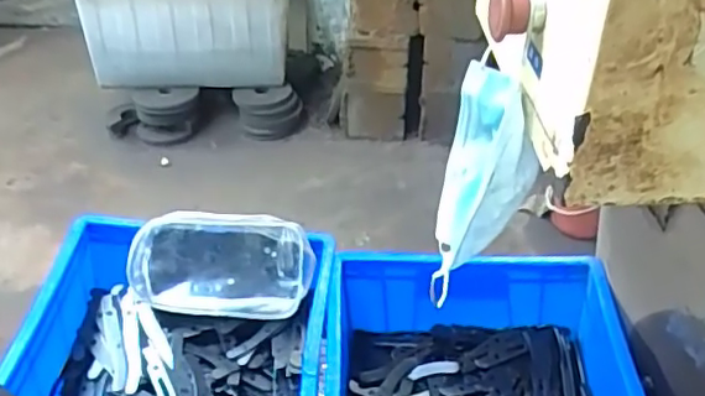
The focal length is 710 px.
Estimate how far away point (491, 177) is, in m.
0.522
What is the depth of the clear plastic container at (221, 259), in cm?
82.0
